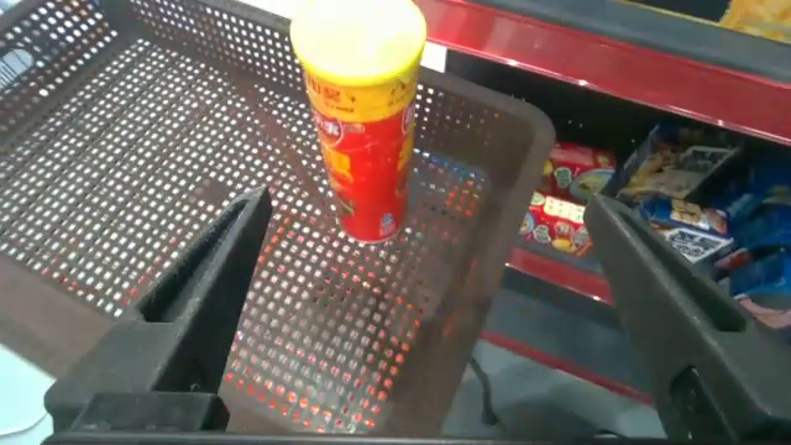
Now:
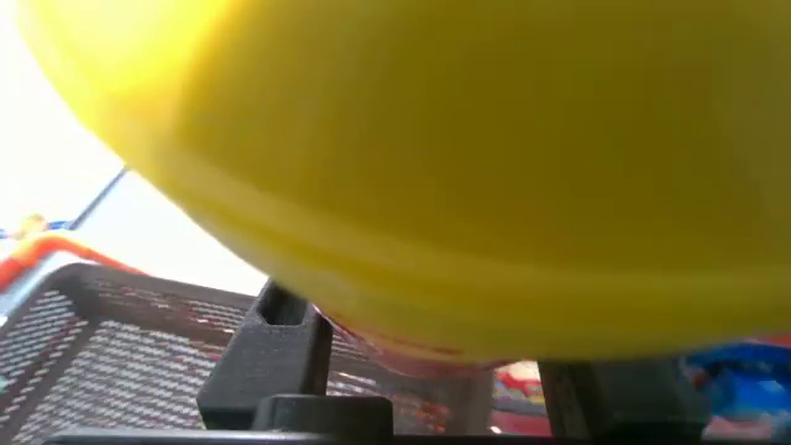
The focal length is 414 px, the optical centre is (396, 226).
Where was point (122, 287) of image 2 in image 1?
out of view
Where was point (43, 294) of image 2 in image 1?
out of view
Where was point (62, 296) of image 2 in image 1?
out of view
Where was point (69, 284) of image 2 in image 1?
out of view
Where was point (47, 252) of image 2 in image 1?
out of view
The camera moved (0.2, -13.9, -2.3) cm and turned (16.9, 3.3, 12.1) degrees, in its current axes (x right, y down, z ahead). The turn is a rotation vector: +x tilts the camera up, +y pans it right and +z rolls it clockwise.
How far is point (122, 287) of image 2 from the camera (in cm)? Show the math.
Match in image 1: out of view, so can't triangulate
Depth by eye: about 47.8 cm
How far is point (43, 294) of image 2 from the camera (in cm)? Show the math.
Match in image 1: out of view, so can't triangulate
Depth by eye: about 48.2 cm
